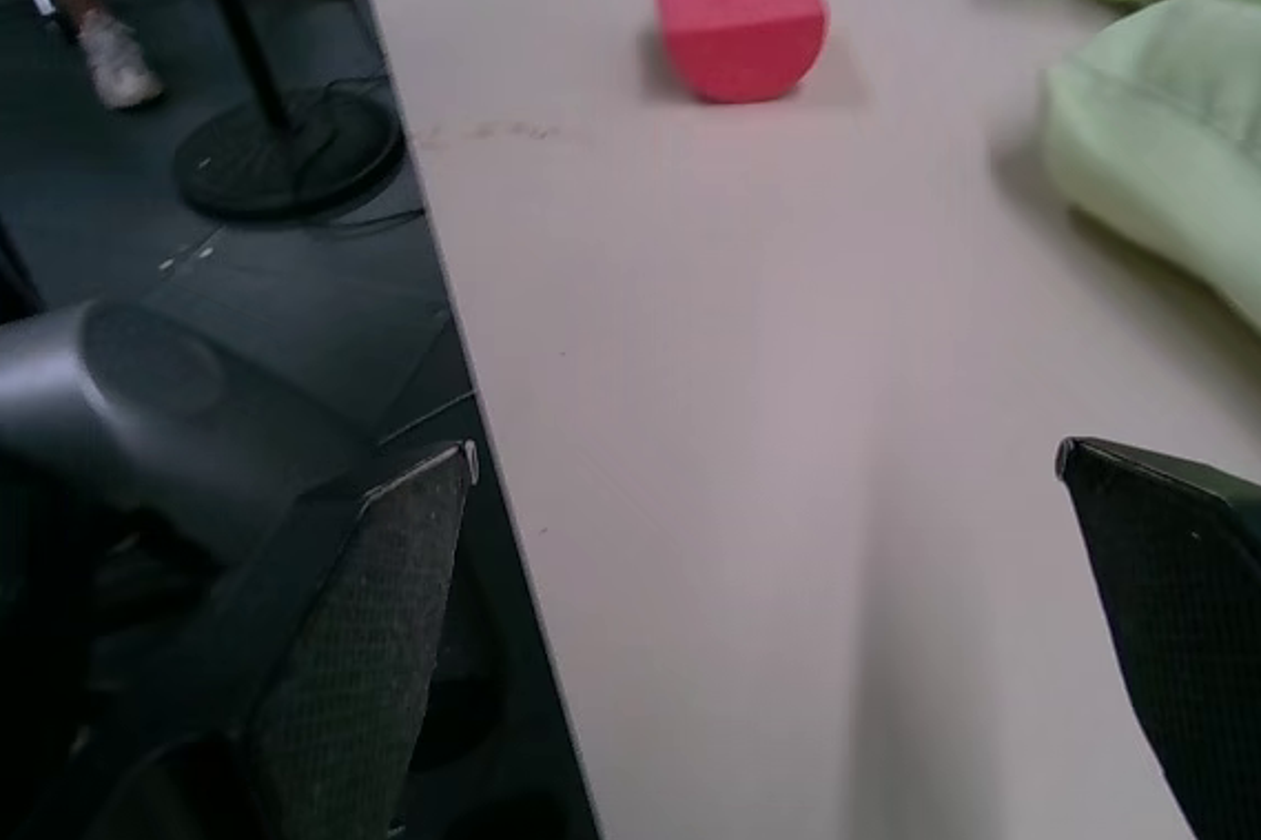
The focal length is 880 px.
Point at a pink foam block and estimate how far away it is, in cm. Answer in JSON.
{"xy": [743, 21], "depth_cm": 25.4}
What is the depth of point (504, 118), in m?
0.274
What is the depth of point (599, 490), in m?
0.176
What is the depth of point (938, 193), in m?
0.240
